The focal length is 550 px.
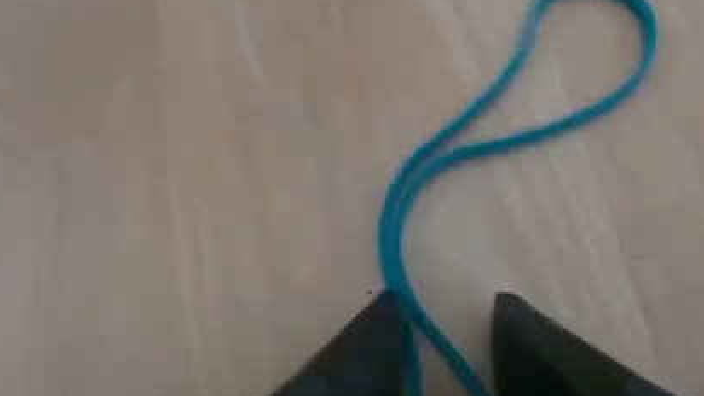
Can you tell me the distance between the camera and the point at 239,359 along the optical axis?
0.10m

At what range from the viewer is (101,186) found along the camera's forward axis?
111 millimetres

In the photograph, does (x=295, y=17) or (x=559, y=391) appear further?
(x=295, y=17)

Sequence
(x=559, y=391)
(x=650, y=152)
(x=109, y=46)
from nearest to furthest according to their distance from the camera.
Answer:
(x=559, y=391) < (x=650, y=152) < (x=109, y=46)

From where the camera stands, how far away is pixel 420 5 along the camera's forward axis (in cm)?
11.2

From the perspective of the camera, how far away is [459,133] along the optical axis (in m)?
0.10

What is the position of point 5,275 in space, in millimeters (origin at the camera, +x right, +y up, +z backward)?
(-64, -15, -107)

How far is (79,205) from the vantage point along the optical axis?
4.33 inches

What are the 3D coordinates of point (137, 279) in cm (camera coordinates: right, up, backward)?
(-3.9, -1.5, -10.4)

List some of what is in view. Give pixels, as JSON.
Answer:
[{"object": "band", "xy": [392, 231]}]

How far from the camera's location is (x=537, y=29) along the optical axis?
0.350 feet

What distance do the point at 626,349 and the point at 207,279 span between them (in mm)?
73

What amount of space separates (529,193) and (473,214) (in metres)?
0.01

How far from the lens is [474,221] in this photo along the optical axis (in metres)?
0.10

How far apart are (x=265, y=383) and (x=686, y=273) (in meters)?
0.07

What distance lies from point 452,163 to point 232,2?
2.25 inches

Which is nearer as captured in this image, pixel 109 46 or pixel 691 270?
pixel 691 270

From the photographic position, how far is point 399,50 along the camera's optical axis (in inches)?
4.32
